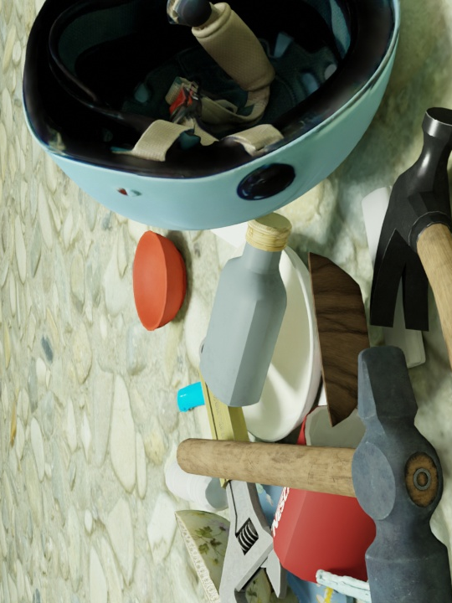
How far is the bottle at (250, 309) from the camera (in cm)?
63.6
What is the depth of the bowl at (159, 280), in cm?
93.7
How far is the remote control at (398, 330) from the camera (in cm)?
54.9
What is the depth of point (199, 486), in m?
0.823
